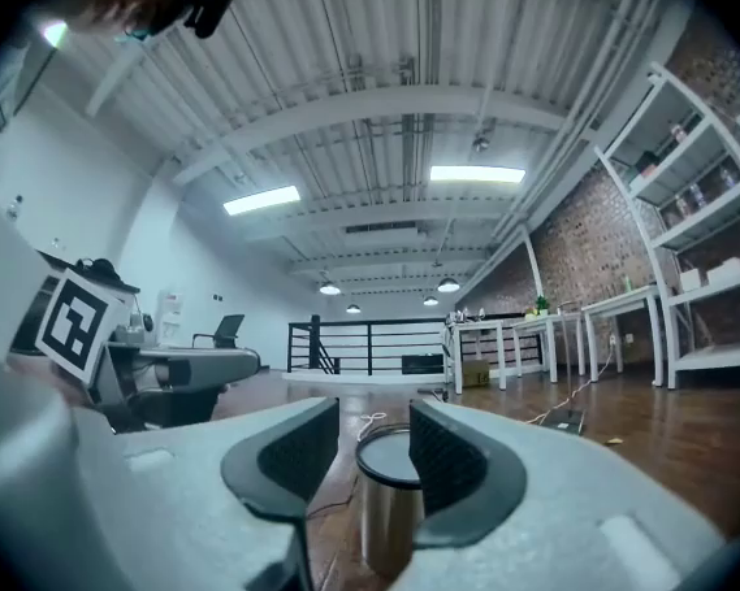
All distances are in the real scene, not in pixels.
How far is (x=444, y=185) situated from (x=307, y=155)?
2.06m

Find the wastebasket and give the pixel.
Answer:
(390, 520)

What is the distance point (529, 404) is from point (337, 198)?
141.75 inches

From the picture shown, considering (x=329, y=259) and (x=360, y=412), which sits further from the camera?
(x=329, y=259)

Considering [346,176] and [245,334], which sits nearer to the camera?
[346,176]

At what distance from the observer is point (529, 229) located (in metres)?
2.78

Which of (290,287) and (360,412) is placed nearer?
(360,412)

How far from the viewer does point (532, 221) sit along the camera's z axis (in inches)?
105.06

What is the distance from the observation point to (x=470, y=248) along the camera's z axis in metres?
4.60

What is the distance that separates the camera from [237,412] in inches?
46.73

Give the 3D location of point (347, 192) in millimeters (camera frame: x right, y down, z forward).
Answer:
(-363, -1660, 2953)

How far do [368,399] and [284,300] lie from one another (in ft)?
12.75

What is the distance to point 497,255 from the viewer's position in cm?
387.8

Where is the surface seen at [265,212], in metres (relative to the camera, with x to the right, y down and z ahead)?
(-1.942, -1.550, 3.269)

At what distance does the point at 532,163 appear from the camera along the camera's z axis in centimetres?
201.2

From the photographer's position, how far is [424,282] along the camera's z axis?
5.89 metres

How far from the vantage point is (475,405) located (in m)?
1.36

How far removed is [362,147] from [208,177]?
7.871 feet
